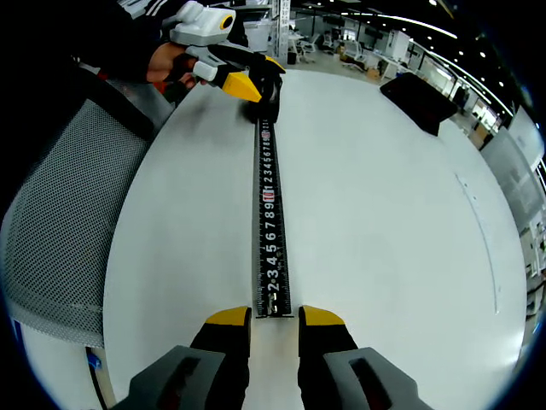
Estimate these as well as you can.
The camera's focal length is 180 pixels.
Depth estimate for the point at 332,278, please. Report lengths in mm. 140 mm.
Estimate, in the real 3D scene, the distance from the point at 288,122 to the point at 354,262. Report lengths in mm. 215 mm.
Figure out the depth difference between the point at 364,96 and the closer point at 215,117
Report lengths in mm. 67 mm.
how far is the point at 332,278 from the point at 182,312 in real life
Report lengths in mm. 129 mm.
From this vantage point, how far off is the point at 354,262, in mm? 146 mm.
